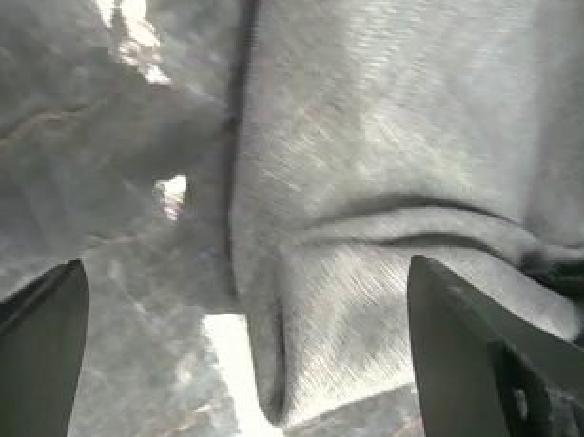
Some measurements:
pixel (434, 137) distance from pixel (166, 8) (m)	0.08
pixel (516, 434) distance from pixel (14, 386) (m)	0.07
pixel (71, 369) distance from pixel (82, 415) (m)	0.05
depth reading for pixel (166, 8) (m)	0.15
